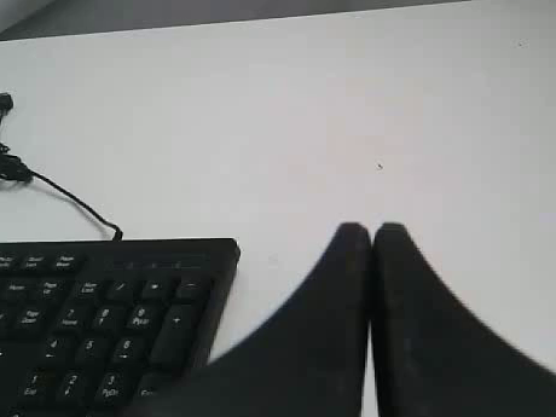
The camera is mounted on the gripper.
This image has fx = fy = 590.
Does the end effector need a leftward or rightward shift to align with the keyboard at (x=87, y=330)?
Left

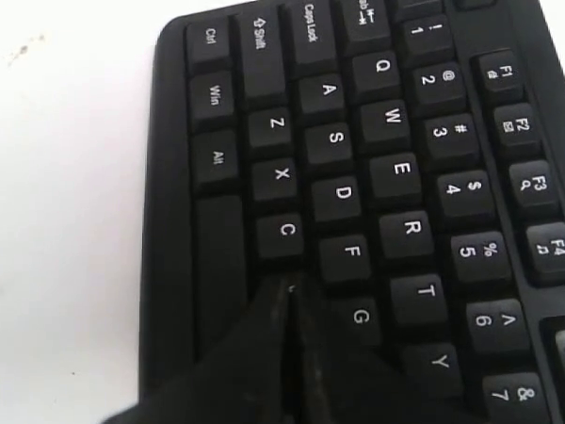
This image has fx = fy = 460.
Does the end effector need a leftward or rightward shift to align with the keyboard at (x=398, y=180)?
Right

